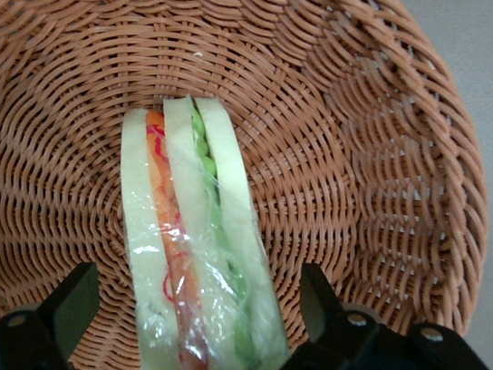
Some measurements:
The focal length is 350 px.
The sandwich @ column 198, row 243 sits 4.4 cm from the gripper's fingertips.
